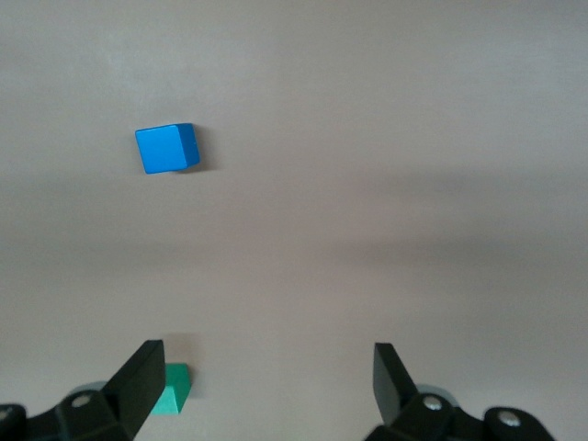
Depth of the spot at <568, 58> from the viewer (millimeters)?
Approx. 388 mm

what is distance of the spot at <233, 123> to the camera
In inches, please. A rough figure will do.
Approx. 17 in

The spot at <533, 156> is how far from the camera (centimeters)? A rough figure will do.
Approx. 42 cm

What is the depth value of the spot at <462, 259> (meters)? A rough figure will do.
Approx. 0.47 m

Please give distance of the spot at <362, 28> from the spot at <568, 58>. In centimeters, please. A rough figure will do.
Approx. 23 cm

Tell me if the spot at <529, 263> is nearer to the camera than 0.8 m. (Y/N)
Y

